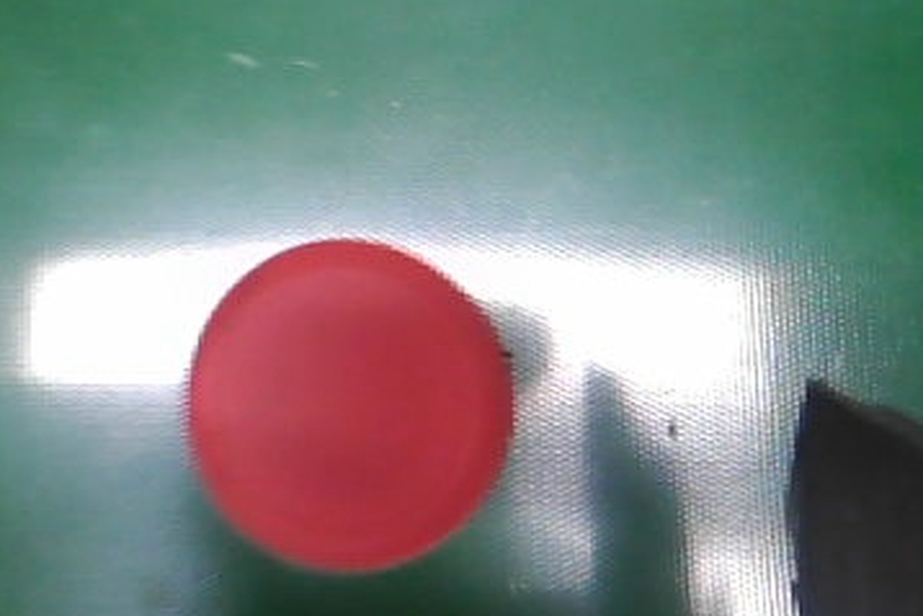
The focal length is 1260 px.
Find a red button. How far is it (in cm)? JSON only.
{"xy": [351, 393], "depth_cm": 13.8}
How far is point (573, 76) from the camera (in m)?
0.218
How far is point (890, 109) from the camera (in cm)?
21.2
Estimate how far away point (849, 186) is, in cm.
21.1
